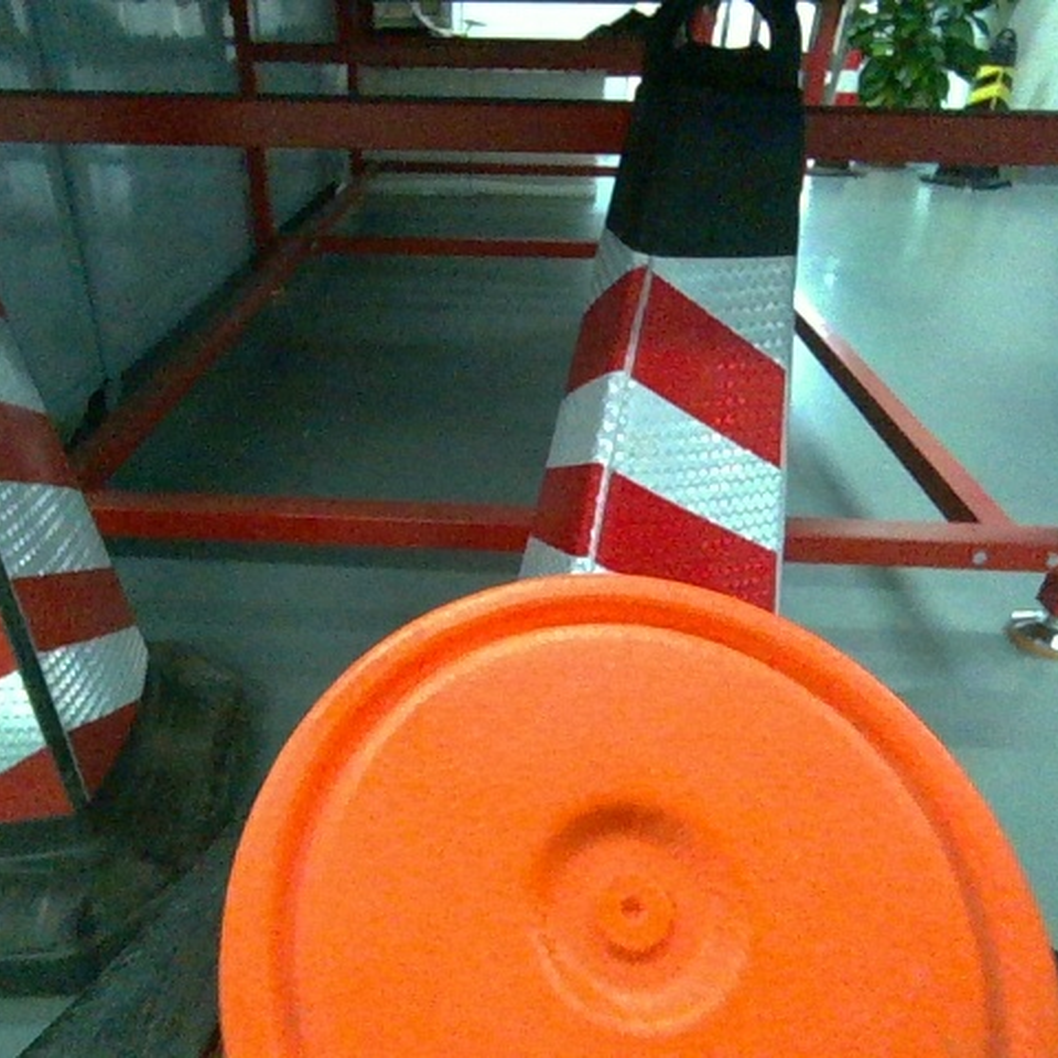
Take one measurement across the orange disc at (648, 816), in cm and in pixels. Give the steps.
True size ~ 5.4 cm
Opposite edges: (250, 816), (992, 816)
Apparent size = 992 - 250 = 742 px
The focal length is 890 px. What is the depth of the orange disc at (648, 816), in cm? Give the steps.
Depth = focal length * true size / apparent size = 890 * 5.4 / 742 = 6.5 cm
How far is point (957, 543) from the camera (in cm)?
96.9
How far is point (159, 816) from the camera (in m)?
0.721
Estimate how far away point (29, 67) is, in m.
1.195
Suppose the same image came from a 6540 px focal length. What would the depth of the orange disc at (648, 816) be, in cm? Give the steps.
Depth = focal length * true size / apparent size = 6540 * 5.4 / 742 = 47.6 cm
